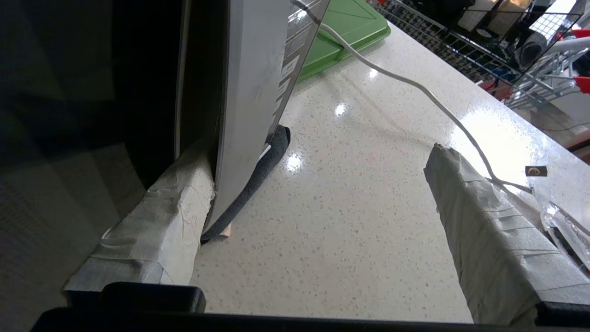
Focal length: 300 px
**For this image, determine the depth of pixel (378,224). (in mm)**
350

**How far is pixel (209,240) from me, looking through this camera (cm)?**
28.0

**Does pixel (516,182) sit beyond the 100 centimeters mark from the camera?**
No.

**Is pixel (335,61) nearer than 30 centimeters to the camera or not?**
No.

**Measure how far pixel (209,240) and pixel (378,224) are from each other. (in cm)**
19.2

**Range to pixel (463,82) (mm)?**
543

